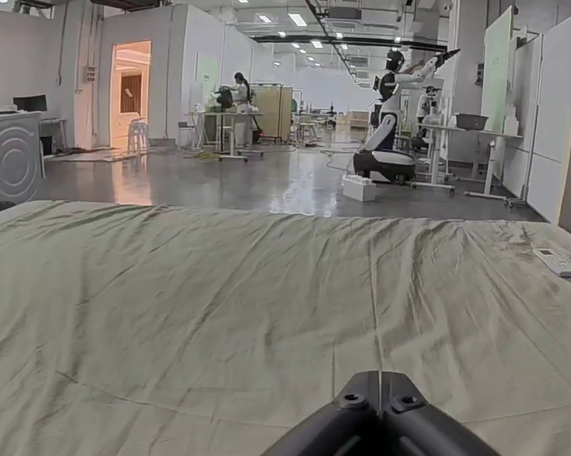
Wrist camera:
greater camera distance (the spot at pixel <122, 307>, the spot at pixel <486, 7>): spot at pixel <486, 7>
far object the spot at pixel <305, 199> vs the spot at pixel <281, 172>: spot at pixel <281, 172>
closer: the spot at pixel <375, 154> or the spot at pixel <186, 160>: spot at pixel <375, 154>
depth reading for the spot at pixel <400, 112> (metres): 3.93
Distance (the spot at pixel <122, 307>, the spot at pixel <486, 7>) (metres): 6.49
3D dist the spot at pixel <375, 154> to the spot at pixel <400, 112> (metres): 0.61
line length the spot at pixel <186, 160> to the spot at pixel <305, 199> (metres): 3.01
